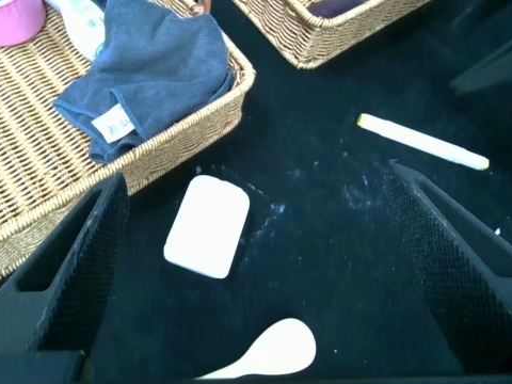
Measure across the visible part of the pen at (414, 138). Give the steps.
Actual size ≈ 15.7 cm
Edges: (357, 118), (489, 166)
Apparent size = √((489 - 357)² + (166 - 118)²) = 140 px
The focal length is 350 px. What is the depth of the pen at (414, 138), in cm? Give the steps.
Distance from the camera = focal length · actual size / apparent size = 350 · 15.7 / 140 = 39.2 cm
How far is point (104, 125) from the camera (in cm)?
30.3
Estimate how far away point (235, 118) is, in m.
0.352
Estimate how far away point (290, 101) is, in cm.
39.6
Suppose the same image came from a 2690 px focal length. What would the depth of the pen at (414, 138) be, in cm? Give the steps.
Distance from the camera = focal length · actual size / apparent size = 2690 · 15.7 / 140 = 301.7 cm
